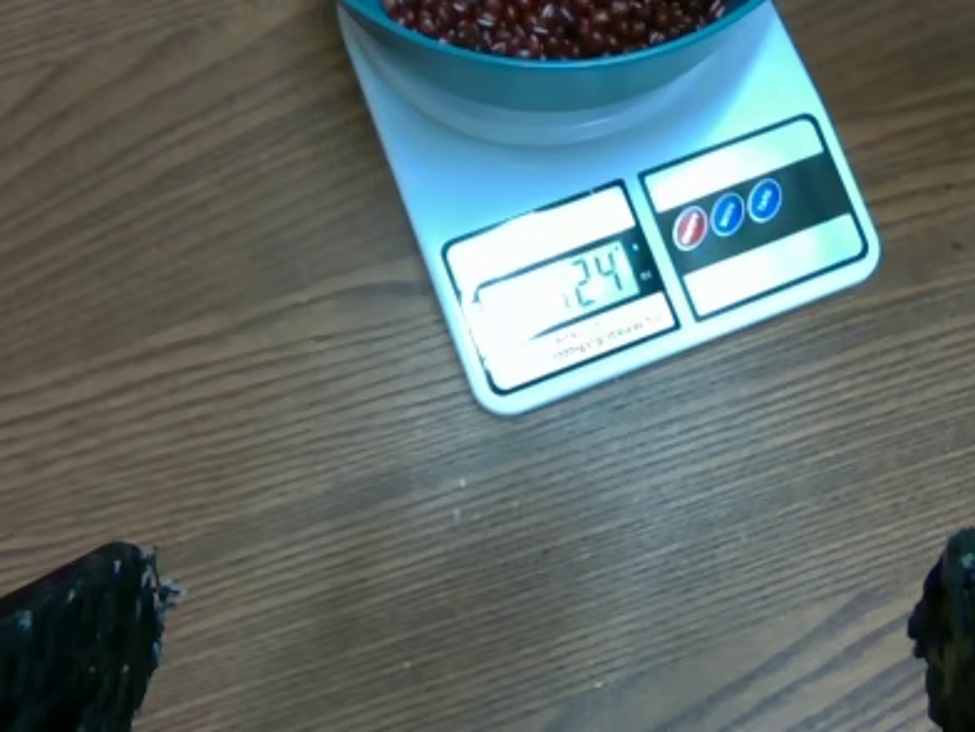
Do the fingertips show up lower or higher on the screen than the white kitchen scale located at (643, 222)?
Lower.

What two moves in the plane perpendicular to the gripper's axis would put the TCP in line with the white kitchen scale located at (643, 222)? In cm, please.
Right 3.2 cm, then down 2.5 cm.

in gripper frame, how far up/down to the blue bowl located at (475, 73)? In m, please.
Up 0.033 m.

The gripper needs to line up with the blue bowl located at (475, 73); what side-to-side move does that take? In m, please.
Left 0.020 m.

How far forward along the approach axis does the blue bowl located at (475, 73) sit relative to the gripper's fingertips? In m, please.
Roughly 0.150 m.

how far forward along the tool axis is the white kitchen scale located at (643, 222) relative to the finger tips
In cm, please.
Roughly 19.4 cm.

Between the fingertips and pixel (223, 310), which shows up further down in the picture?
The fingertips.

